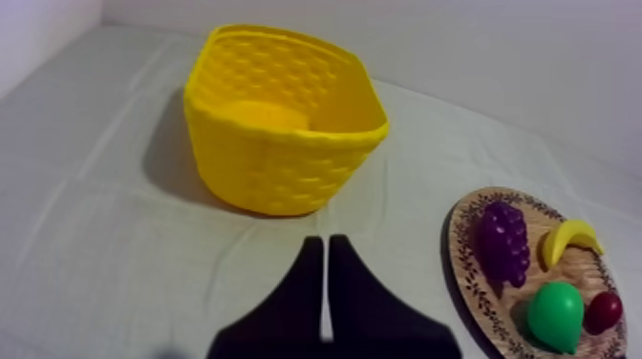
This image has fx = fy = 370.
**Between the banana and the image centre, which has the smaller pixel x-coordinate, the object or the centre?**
the centre

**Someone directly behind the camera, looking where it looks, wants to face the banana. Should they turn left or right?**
right

